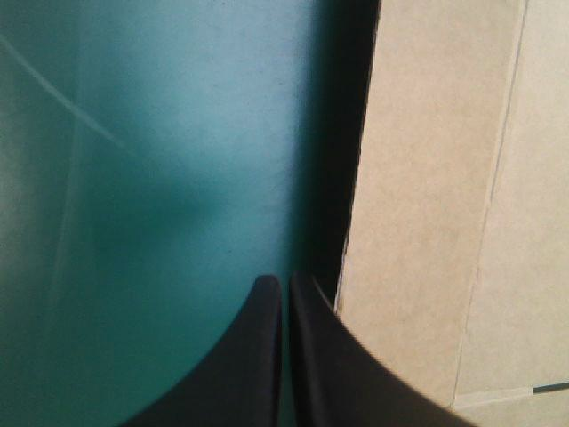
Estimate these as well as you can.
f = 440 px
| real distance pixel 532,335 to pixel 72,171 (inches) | 10 |
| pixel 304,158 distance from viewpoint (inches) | 7 |
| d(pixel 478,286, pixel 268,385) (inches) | 8 |
